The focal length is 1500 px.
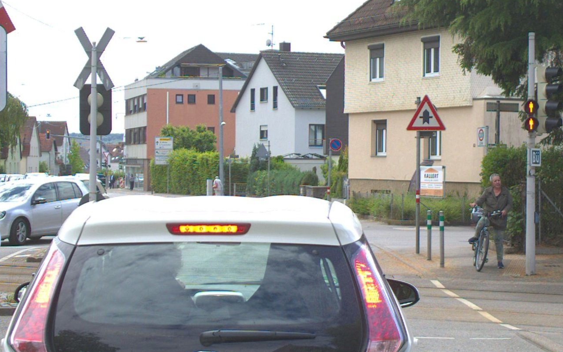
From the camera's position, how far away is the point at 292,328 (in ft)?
17.2

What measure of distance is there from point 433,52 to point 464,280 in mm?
29730

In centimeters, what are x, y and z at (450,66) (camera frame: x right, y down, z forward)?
(594, -383, 5263)

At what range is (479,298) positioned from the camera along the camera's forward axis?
21690 mm

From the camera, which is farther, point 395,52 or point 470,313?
point 395,52

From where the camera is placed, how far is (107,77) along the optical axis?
1167 inches

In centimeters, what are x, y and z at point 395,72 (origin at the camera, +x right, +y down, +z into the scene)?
(425, -387, 5624)

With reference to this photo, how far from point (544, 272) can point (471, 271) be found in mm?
1483

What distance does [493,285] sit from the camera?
23.9 m

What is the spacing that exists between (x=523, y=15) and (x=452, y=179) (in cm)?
2484

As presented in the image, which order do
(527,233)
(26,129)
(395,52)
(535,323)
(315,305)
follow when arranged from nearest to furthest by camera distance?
(315,305), (535,323), (527,233), (395,52), (26,129)

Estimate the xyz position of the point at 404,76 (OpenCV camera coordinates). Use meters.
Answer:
(4.54, -3.63, 55.32)

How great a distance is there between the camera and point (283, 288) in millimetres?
5147

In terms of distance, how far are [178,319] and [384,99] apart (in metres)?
51.8

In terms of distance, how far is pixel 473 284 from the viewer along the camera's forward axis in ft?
78.5

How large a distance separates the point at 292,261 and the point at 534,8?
20598 mm

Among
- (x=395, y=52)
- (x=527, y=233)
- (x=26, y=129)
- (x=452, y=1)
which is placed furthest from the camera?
(x=26, y=129)

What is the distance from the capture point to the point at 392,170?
56.2m

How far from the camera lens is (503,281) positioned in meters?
24.4

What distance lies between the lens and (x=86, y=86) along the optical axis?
2977 centimetres

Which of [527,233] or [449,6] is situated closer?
[449,6]

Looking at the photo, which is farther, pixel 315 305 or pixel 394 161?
pixel 394 161

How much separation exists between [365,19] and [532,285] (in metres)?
35.0
